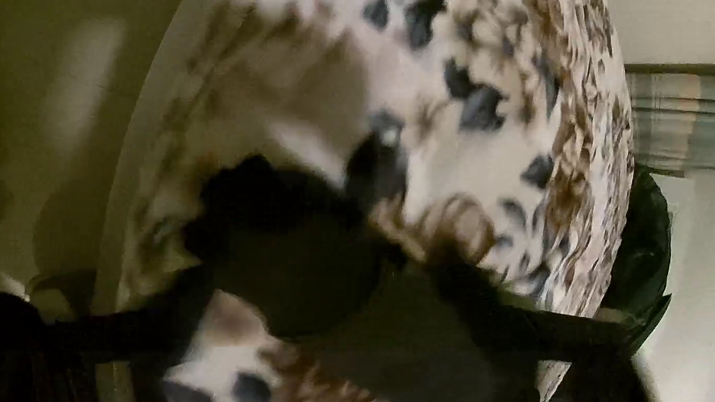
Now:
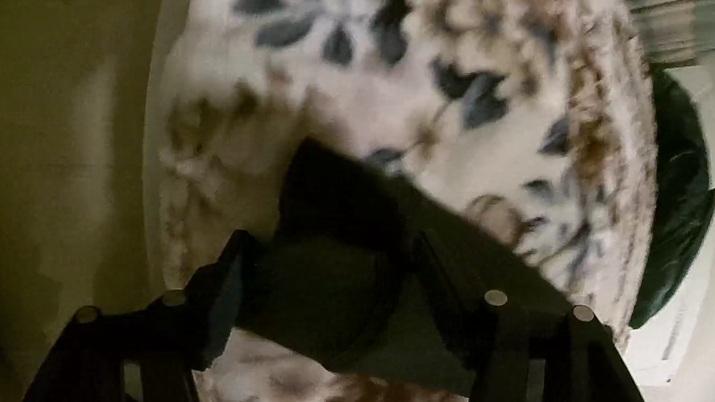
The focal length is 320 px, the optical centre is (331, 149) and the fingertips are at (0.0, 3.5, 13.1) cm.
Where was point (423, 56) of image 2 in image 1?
[443, 52]
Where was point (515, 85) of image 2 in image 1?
[513, 107]
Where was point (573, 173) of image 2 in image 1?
[545, 213]
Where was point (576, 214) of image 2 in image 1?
[539, 251]
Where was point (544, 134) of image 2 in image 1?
[528, 161]
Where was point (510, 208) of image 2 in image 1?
[484, 217]
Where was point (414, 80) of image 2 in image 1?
[430, 67]
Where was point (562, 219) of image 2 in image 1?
[526, 249]
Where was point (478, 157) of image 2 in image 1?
[466, 157]
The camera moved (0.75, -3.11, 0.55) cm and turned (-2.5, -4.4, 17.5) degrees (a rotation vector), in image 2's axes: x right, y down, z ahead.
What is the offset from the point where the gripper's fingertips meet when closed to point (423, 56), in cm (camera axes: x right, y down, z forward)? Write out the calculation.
Same point in image 1: (443, 52)
Lens distortion: too large to triangulate
Estimated depth ≈ 14.0 cm
Right of the camera ≈ 4.3 cm
Down from the camera ≈ -4.3 cm
From the fingertips = (right, down, depth) − fingertips = (4.3, -4.3, 14.0) − (0.0, 3.5, 13.1) = (4.3, -7.8, 0.9) cm
Would the fingertips close on that exact spot? no
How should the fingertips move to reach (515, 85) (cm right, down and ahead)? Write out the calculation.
Same point in image 1: (513, 107)
Lens distortion: too large to triangulate
Estimated depth ≈ 16.0 cm
Right of the camera ≈ 10.6 cm
Down from the camera ≈ -3.7 cm
From the fingertips = (right, down, depth) − fingertips = (10.6, -3.7, 16.0) − (0.0, 3.5, 13.1) = (10.6, -7.2, 2.9) cm
Would the fingertips close on that exact spot? no
